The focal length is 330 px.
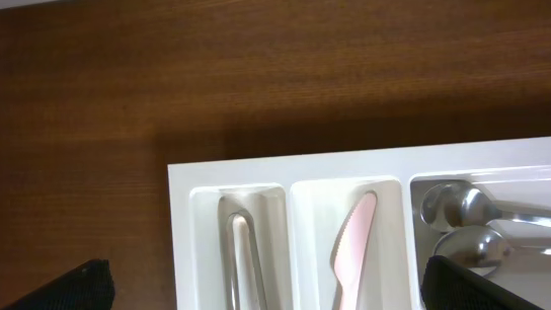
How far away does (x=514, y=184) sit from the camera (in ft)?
0.848

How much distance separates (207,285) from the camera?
10.62 inches

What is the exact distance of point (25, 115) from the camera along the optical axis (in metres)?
0.342

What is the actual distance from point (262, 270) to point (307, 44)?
20.5 cm

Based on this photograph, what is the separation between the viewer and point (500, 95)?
26.6cm

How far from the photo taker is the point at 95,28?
332 mm

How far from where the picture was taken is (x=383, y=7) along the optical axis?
28.8 cm

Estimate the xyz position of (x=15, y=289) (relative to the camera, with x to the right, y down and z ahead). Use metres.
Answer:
(-0.272, 0.140, 0.334)

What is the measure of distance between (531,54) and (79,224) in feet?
1.426

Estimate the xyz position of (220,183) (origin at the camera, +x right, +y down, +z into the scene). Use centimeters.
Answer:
(-4.2, 2.2, 25.1)

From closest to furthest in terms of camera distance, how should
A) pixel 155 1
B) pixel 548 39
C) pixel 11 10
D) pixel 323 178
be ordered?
pixel 323 178 < pixel 548 39 < pixel 155 1 < pixel 11 10

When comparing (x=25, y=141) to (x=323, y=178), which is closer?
(x=323, y=178)

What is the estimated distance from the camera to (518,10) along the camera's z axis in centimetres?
27.0

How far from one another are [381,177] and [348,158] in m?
0.027

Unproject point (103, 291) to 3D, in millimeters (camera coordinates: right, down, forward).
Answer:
(-48, 38, 90)

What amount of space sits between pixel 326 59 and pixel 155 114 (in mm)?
169

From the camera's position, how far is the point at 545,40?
0.265m

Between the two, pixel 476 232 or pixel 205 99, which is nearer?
pixel 476 232

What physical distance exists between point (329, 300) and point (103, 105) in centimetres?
28.3

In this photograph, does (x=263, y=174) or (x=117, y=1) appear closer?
(x=263, y=174)

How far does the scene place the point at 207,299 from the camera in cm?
26.8

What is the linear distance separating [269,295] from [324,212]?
0.088m

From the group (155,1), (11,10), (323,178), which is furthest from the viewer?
(11,10)
